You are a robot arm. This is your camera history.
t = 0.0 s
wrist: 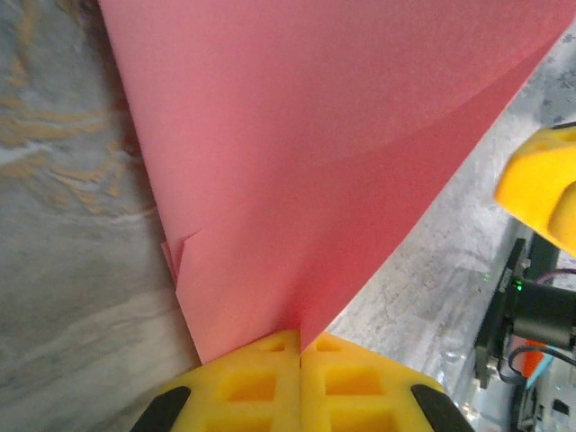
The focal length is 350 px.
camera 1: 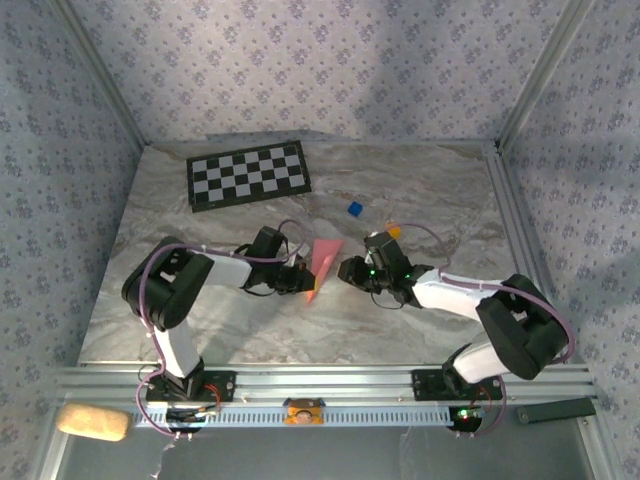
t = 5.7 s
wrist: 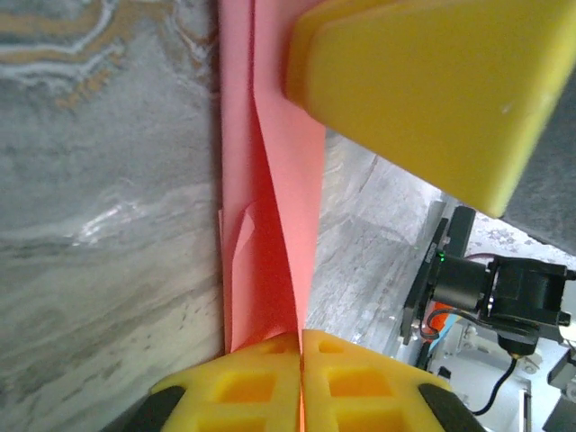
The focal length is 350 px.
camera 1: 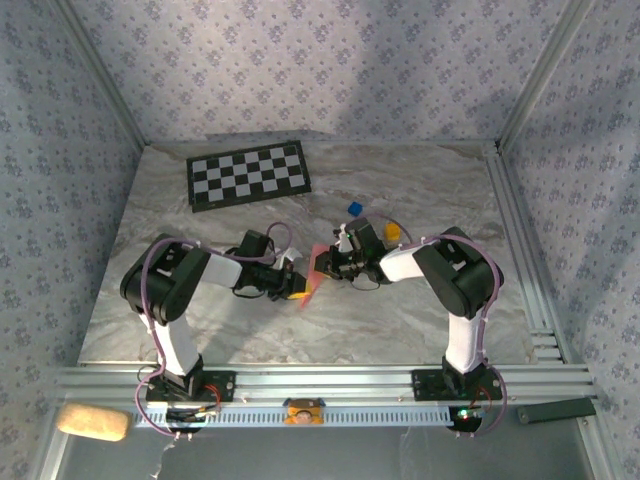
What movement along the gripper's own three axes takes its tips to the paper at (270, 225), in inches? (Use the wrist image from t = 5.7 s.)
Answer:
left by 0.2, then up by 1.5, then back by 0.0
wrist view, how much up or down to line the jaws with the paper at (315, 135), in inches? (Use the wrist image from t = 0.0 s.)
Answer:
up by 2.1
